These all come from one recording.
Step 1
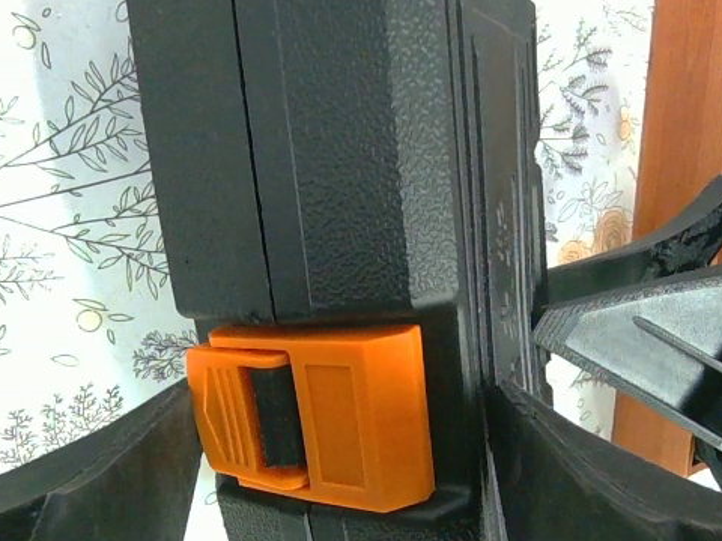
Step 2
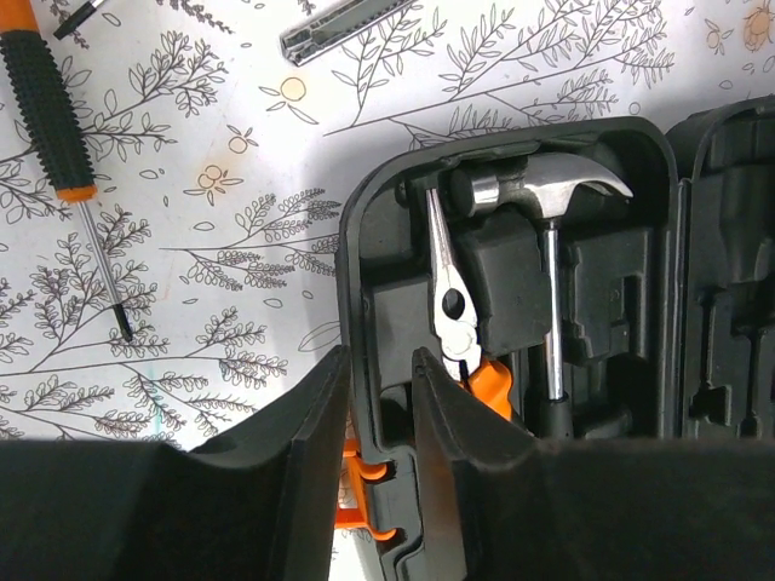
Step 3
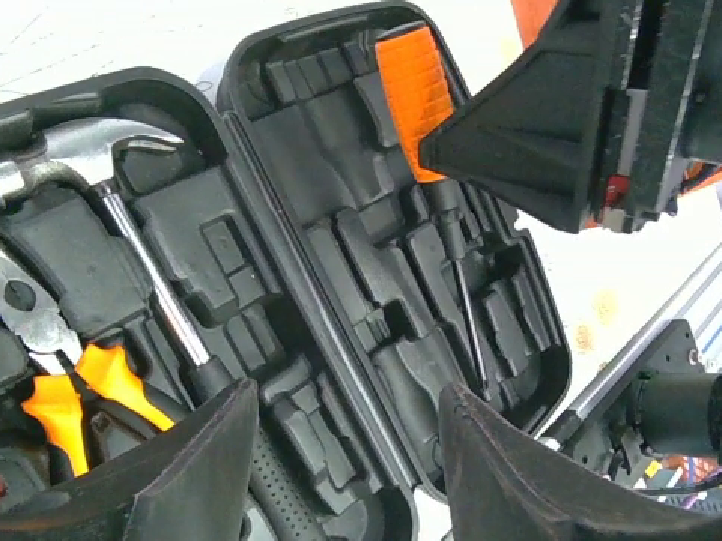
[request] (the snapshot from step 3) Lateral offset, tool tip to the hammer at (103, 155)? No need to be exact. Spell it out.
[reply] Left ten centimetres
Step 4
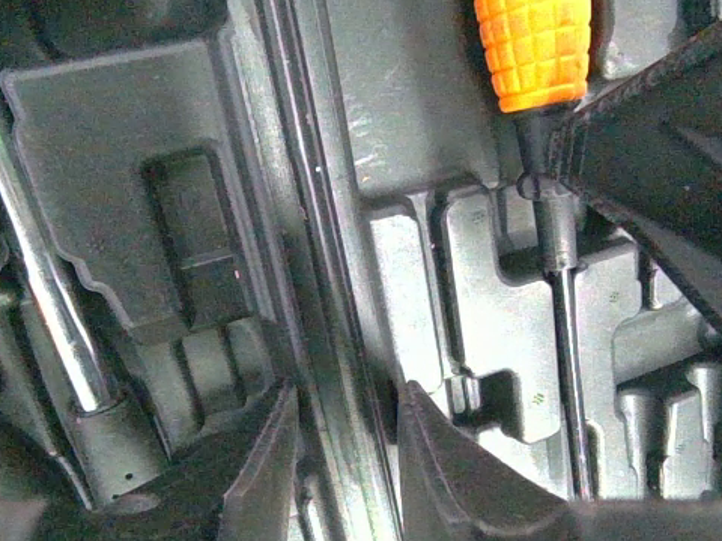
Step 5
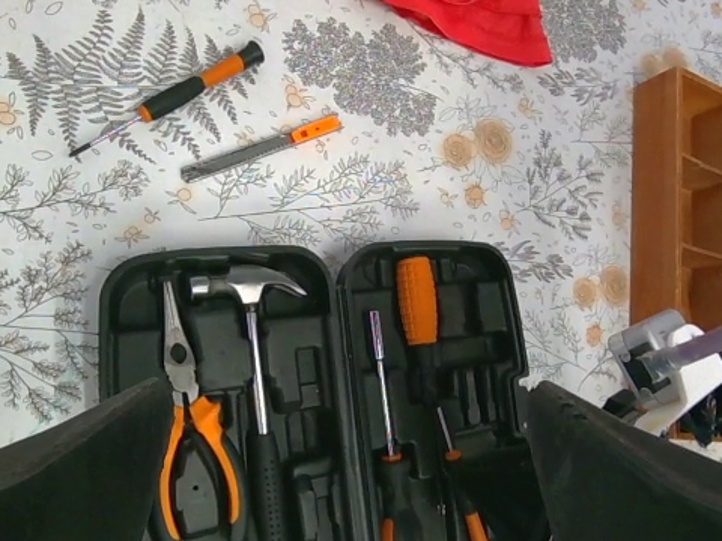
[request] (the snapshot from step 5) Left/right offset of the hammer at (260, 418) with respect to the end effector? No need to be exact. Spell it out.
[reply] Left six centimetres
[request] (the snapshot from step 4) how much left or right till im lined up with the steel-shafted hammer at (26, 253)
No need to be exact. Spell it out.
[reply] Left six centimetres
